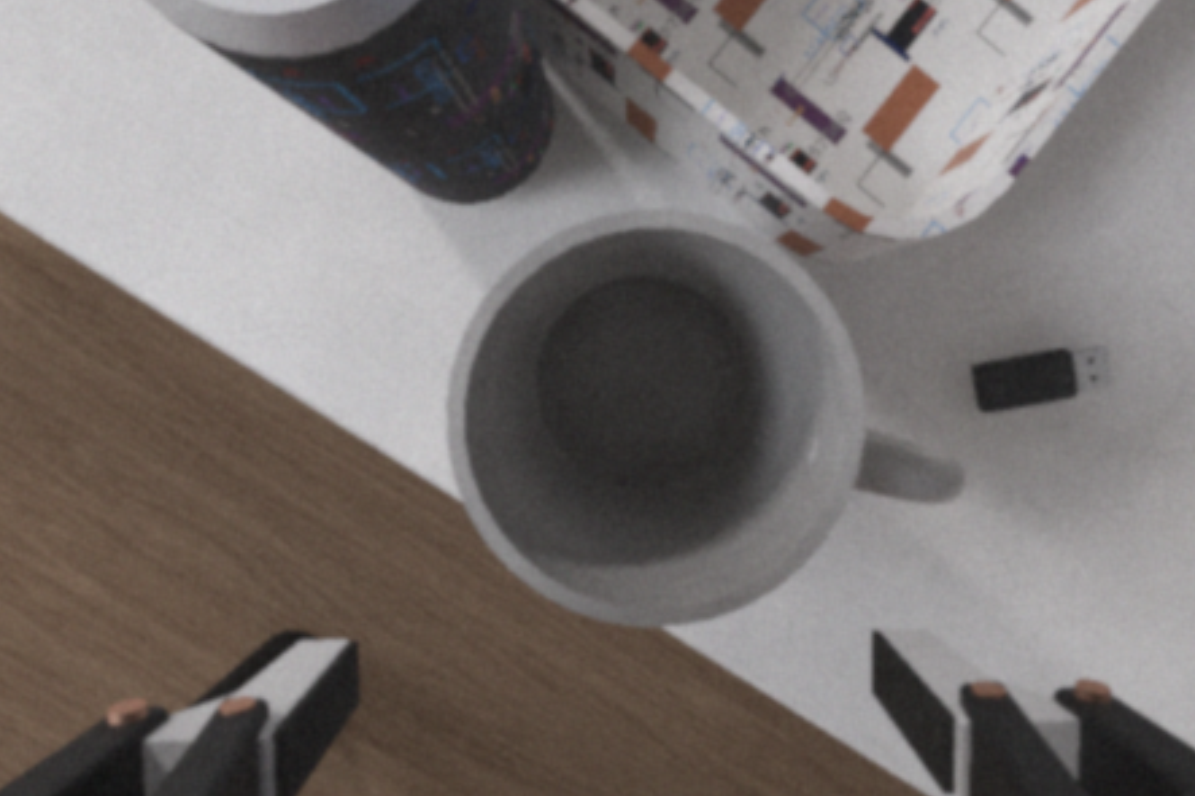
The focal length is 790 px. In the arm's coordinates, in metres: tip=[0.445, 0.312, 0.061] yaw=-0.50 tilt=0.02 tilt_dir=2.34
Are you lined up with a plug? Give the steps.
Plug: pixel (1039, 379)
Where the gripper would land: (620, 527)
Error right in the picture ≈ 0.124 m
Error up in the picture ≈ 0.046 m
Picture right, in the arm's axes = (cos(yaw), sin(yaw)) = (cos(-0.50), sin(-0.50)) = (0.878, -0.479)
Picture up, in the arm's axes = (-sin(yaw), cos(yaw)) = (0.479, 0.878)
Move = error right × picture right + error up × picture up = 0.124 × (0.878, -0.479) + 0.046 × (0.479, 0.878) = (0.131, -0.019) m
New position = tip + move = (0.445, 0.312) + (0.131, -0.019) = (0.576, 0.293) m
Distance to move = √(0.131² + (-0.019)²) = 0.132 m
Lined up (within 0.02 m)? 0.132 ≥ 0.02, so no
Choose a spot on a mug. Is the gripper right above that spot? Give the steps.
Mug: pixel (664, 419)
Where the gripper would land: (620, 527)
Error right in the picture ≈ 0.013 m
Error up in the picture ≈ 0.034 m
Picture right, in the arm's axes = (cos(yaw), sin(yaw)) = (cos(-0.50), sin(-0.50)) = (0.878, -0.479)
Picture up, in the arm's axes = (-sin(yaw), cos(yaw)) = (0.479, 0.878)
Move = error right × picture right + error up × picture up = 0.013 × (0.878, -0.479) + 0.034 × (0.479, 0.878) = (0.028, 0.024) m
New position = tip + move = (0.445, 0.312) + (0.028, 0.024) = (0.473, 0.336) m
Distance to move = √(0.028² + 0.024²) = 0.037 m
Lined up (within 0.02 m)? 0.037 ≥ 0.02, so no
